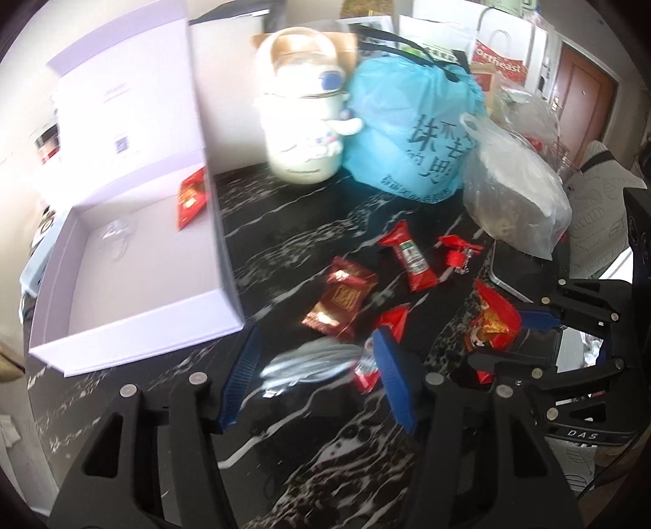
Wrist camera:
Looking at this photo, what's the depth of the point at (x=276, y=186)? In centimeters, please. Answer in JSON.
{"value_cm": 31.3}
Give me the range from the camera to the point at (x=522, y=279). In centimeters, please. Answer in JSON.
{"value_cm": 21.7}
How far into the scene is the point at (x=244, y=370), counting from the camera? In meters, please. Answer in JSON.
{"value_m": 0.092}
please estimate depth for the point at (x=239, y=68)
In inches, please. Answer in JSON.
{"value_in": 10.0}
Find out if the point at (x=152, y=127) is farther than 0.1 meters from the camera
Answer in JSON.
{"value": true}
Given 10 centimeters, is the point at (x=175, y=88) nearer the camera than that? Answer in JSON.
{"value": false}
